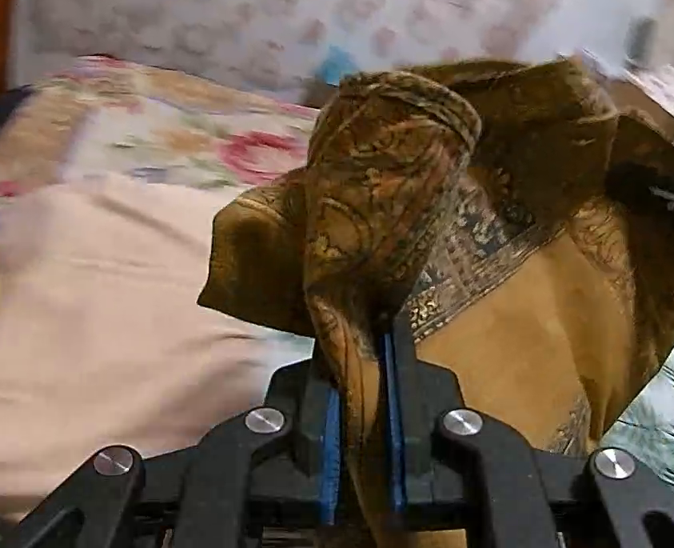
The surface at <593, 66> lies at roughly 182 centimeters from the camera.
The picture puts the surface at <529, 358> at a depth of 16 centimeters.
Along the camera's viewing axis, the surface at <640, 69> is 184 centimeters out.
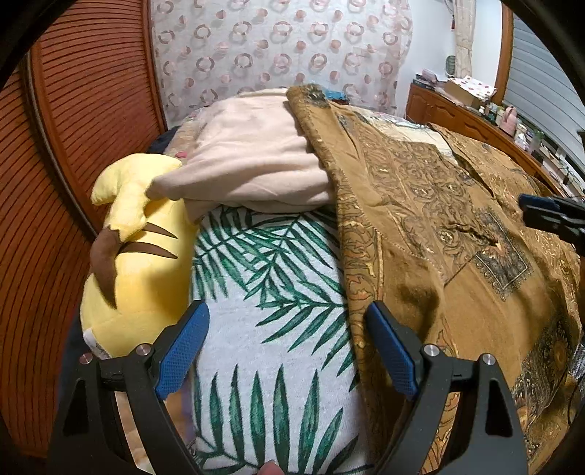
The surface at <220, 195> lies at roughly 15 centimeters from the camera.
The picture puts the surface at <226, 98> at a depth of 160 centimeters.
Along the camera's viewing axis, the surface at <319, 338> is 11 centimeters out.
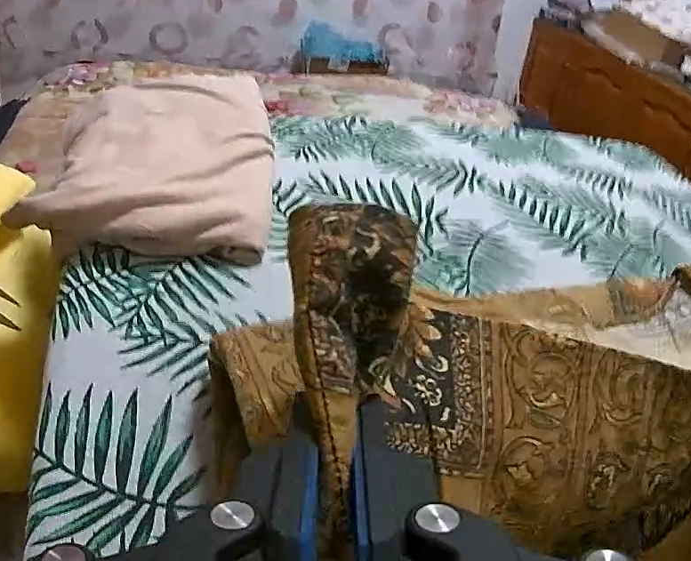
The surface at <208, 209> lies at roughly 33 centimeters from the camera.
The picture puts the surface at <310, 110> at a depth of 131 centimeters.
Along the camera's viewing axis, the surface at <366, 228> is 13 centimeters out.
